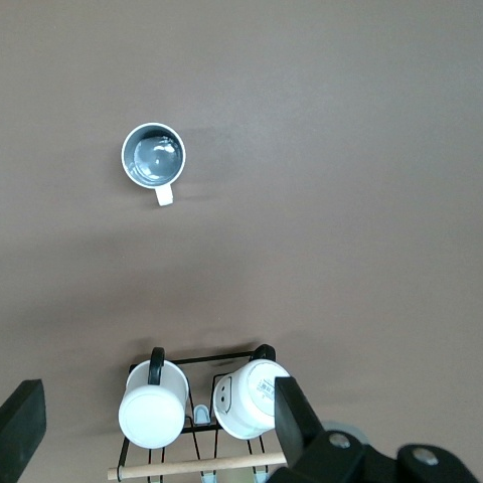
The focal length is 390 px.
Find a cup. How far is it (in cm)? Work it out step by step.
Location: (153, 407)
Opposite edges: (142, 447), (167, 361)
Size in the image = sqrt((167 - 142)^2 + (447 - 361)^2) = 90 px
Actual size ≈ 11.8 cm
Depth = focal length * actual size / size in the image = 390 * 11.8 / 90 = 51.1 cm
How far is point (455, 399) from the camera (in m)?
0.658
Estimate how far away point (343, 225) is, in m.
0.607
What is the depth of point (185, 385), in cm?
55.4
